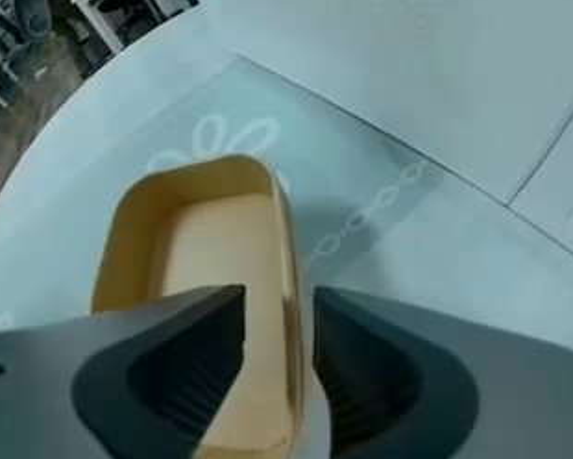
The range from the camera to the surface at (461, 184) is 18.0 centimetres.
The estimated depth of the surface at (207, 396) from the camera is 9.6 centimetres.
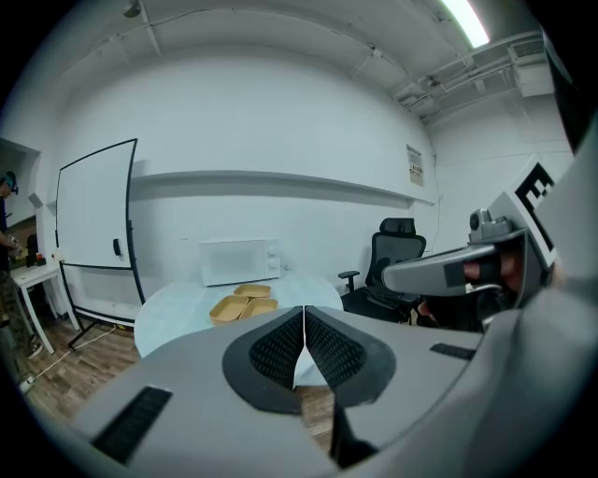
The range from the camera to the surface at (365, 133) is 120.5 centimetres.
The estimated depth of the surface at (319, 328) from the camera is 8.5 centimetres.
